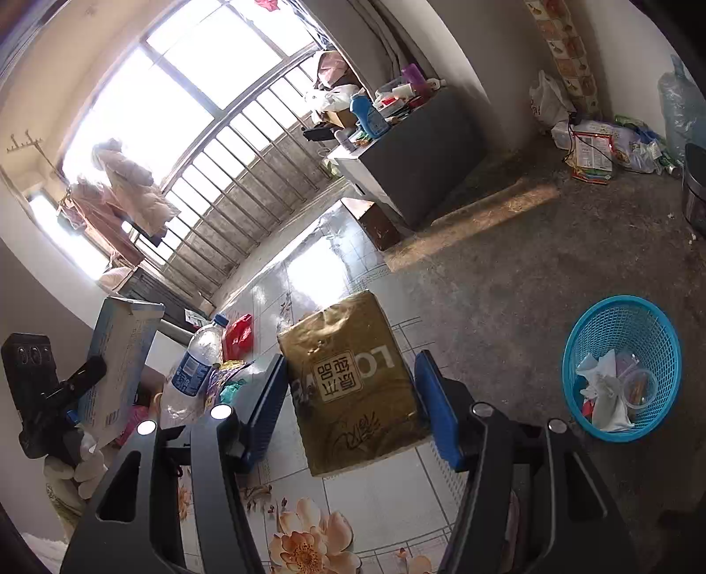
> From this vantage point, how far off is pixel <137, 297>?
138.6 centimeters
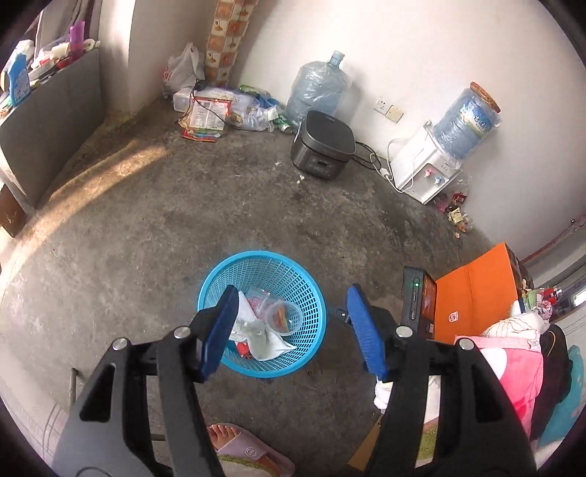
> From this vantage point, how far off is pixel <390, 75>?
92.9 centimeters
